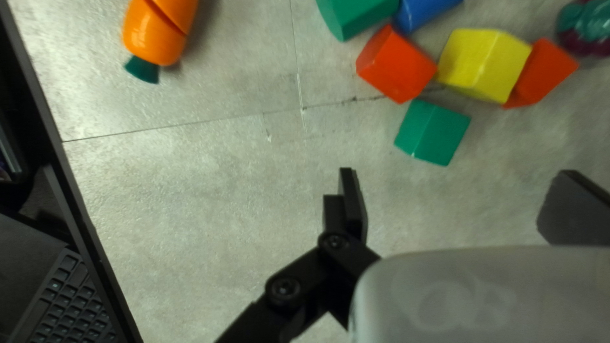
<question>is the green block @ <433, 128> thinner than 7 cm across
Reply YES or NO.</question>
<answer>YES</answer>
